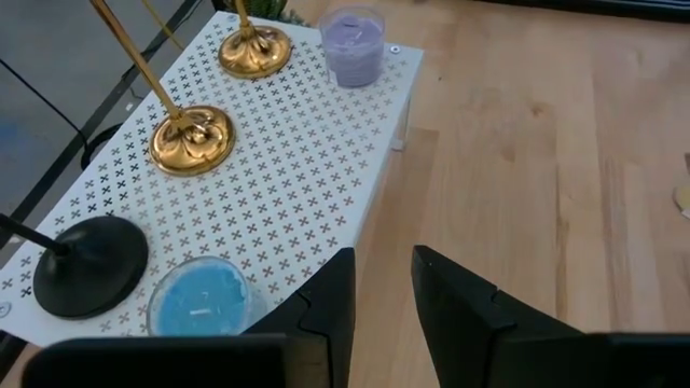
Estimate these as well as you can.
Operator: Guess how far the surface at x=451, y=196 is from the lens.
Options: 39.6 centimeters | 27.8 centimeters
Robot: 39.6 centimeters
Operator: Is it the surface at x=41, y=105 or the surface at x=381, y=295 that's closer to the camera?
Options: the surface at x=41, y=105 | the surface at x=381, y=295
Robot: the surface at x=381, y=295
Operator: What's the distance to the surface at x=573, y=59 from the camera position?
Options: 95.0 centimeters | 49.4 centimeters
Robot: 49.4 centimeters
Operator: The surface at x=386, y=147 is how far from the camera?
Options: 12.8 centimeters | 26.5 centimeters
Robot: 26.5 centimeters
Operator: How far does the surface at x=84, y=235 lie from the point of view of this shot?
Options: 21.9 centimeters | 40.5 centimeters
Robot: 21.9 centimeters
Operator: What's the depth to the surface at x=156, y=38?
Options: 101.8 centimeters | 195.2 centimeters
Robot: 195.2 centimeters
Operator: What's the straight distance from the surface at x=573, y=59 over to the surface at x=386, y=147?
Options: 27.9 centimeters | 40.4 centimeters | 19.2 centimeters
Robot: 40.4 centimeters
